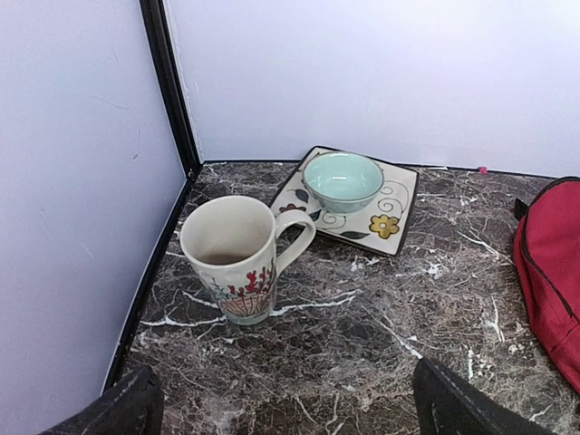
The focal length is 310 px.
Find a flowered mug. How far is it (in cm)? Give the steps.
Pixel: (228, 236)
Opposite edges: (211, 295), (264, 204)
Size in the image = sqrt((264 - 211)**2 + (295 - 204)**2) = 105 px
Actual size ~ 10.7 cm
Depth = focal length * actual size / size in the image = 310 * 10.7 / 105 = 31.6 cm
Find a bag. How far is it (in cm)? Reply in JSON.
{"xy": [546, 249], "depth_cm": 33.4}
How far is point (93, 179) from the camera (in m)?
0.35
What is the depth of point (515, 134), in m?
0.51
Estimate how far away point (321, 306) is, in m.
0.38
